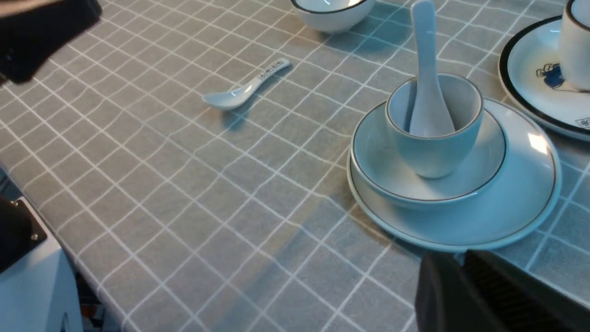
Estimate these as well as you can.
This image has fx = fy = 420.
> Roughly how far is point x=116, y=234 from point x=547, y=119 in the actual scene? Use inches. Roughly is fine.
That's roughly 17 in.
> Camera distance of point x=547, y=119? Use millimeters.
Point x=547, y=119 sits about 393 mm away.
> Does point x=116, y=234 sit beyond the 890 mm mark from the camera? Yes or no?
no
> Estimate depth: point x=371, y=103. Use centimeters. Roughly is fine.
Approximately 48 cm.
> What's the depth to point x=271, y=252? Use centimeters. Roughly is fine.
Roughly 38 cm from the viewpoint.
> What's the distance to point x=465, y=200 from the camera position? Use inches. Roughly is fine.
Close to 13 in.
